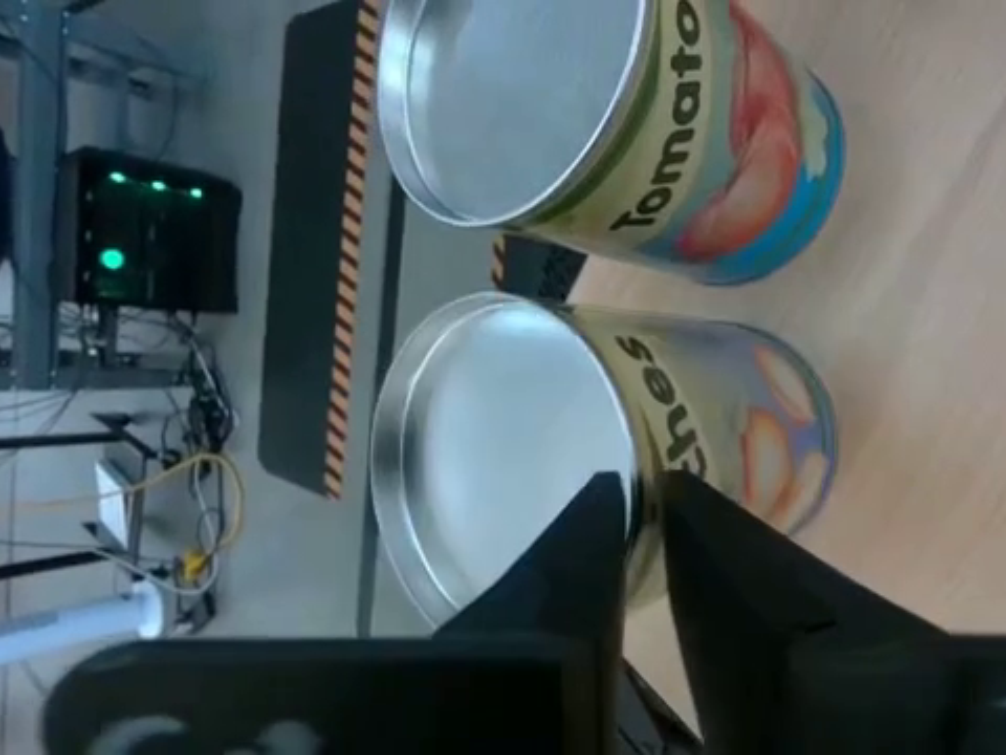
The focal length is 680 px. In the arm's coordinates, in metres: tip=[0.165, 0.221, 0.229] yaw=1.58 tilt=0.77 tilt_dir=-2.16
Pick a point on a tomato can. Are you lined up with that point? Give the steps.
Tomato can: pixel (592, 116)
Where the gripper would land, going straight down: (780, 478)
Gap right in the picture ≈ -0.005 m
Gap up in the picture ≈ 0.064 m
Picture right, in the arm's axes = (cos(yaw), sin(yaw)) = (cos(1.58), sin(1.58)) = (-0.009, 1.000)
Picture up, in the arm's axes = (-sin(yaw), cos(yaw)) = (-1.000, -0.009)
Move = gap right * picture right + gap up * picture up = -0.005 * (-0.009, 1.000) + 0.064 * (-1.000, -0.009) = (-0.064, -0.006) m
New position = tip + move = (0.165, 0.221) + (-0.064, -0.006) = (0.101, 0.215) m
Length of the move = sqrt((-0.064)^2 + (-0.006)^2) = 0.064 m
Lined up (within 0.02 m)? 0.064 >= 0.02, so no
